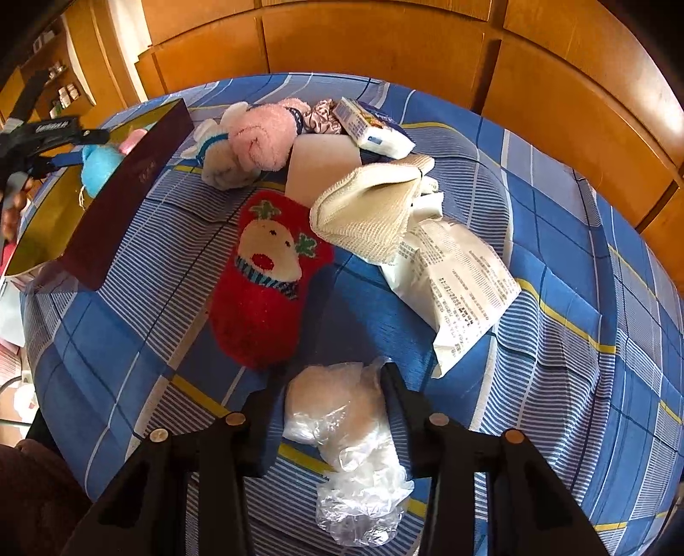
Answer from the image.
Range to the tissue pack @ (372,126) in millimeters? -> 174
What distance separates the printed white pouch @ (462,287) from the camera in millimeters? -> 131
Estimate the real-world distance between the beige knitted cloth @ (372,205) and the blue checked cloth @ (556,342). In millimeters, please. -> 159
